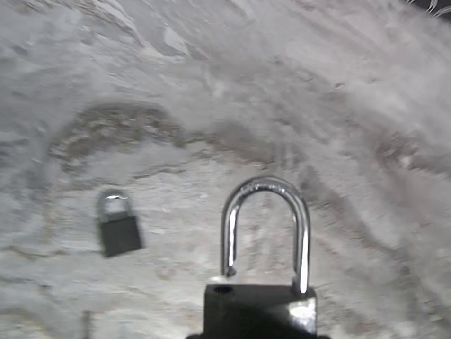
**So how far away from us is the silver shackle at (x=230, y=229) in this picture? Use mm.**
96 mm

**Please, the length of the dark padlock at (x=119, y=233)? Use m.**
0.056 m

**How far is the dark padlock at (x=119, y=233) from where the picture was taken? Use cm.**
26.9 cm

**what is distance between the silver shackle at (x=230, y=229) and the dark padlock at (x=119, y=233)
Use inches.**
8.2 in

